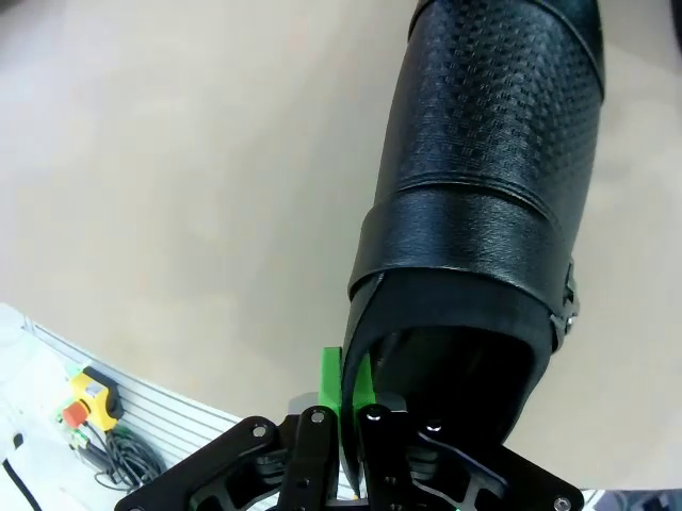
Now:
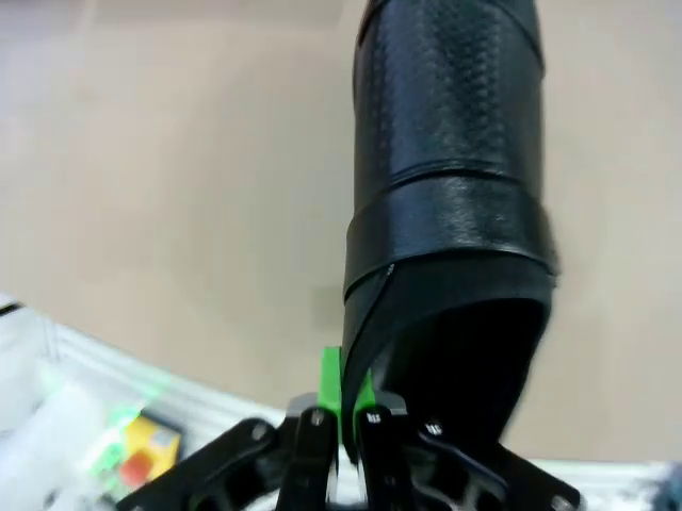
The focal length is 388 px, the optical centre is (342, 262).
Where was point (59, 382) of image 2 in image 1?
[33, 346]
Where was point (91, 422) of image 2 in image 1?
[51, 377]
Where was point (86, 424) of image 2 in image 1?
[48, 379]
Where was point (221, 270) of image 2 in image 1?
[41, 245]
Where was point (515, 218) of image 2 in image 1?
on the gripper
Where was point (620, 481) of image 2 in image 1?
hidden
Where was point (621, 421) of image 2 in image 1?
hidden
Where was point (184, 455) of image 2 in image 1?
[121, 405]
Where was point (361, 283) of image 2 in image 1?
on the gripper
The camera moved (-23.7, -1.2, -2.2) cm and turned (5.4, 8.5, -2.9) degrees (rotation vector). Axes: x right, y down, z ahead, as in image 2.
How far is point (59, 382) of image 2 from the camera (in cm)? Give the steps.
Match in image 1: (33, 346)
Lens distortion: too large to triangulate
Depth ≈ 48.2 cm
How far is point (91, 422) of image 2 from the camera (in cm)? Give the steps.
Match in image 1: (51, 377)
Lens distortion: too large to triangulate
Depth ≈ 45.7 cm
